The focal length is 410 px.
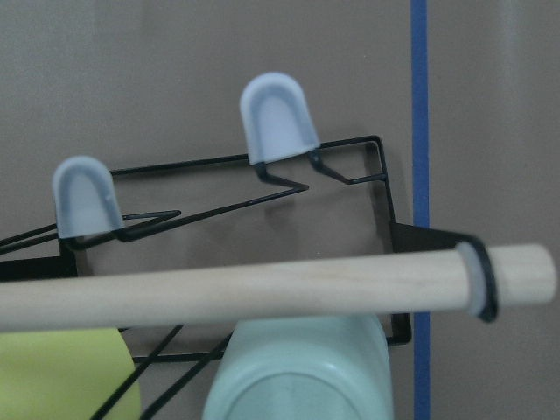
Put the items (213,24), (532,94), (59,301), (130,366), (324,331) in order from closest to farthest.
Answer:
(59,301) < (324,331) < (130,366) < (532,94) < (213,24)

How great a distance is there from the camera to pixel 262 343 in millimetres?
128

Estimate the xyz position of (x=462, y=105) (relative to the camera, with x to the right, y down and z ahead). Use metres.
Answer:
(0.118, -0.069, 0.262)

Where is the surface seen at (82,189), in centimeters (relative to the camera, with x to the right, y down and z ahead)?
(-6.2, -0.7, 12.7)

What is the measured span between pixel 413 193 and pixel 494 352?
0.372ft

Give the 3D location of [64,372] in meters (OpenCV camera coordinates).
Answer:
(-0.089, 0.066, 0.167)

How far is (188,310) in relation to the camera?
10.1cm

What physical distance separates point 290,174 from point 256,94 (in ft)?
0.521

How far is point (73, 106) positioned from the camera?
30.3cm

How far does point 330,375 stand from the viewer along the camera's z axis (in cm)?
11.7

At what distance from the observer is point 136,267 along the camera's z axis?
0.292 metres

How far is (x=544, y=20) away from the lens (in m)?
0.255

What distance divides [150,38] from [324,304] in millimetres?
268

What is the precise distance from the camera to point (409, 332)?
26.3 centimetres

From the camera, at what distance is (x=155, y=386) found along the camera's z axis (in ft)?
0.956

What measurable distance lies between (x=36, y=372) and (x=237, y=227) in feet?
0.486

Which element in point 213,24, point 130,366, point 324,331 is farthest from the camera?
point 213,24

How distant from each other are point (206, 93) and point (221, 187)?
0.224 ft

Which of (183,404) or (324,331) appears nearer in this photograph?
(324,331)

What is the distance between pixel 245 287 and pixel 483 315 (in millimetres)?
56

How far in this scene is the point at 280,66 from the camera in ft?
0.919

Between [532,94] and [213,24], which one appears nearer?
[532,94]
